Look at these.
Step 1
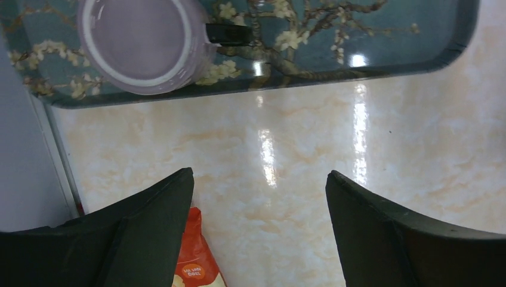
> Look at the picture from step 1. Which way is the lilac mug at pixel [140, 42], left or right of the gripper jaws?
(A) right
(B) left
(B) left
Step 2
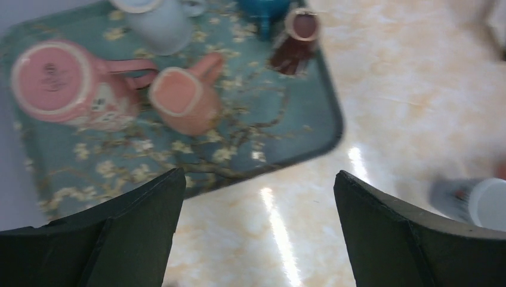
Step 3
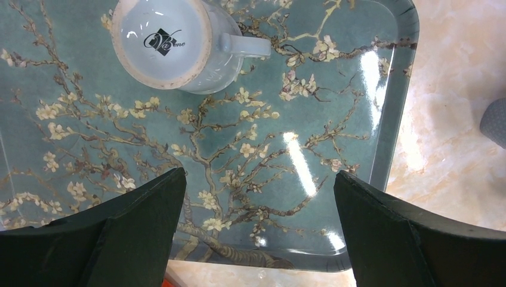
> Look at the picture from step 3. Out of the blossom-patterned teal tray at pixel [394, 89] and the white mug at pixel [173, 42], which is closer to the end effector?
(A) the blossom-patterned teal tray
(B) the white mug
(B) the white mug
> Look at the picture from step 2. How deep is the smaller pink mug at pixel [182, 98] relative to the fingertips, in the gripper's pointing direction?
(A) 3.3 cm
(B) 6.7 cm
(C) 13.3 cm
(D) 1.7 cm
(C) 13.3 cm
